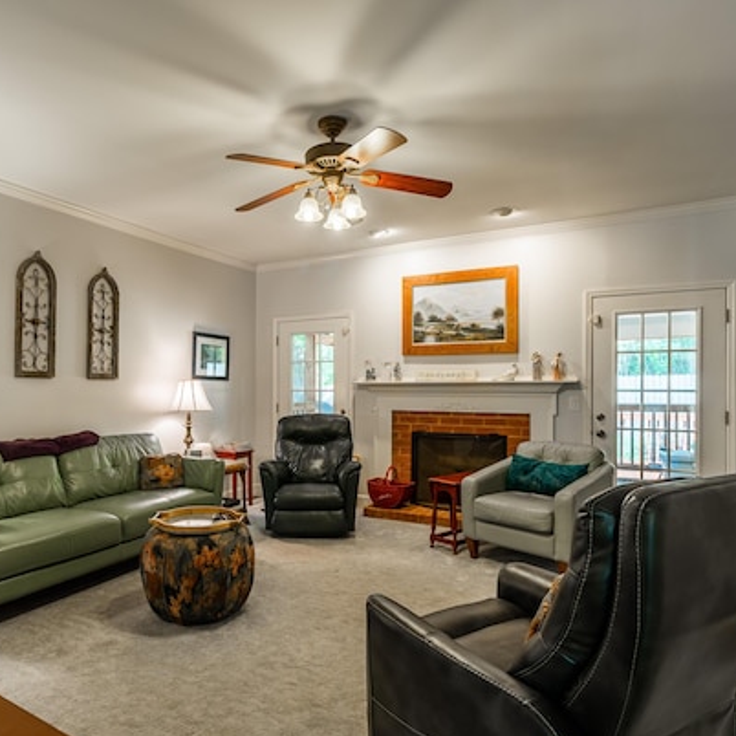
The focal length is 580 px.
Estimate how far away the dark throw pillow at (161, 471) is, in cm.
440.6
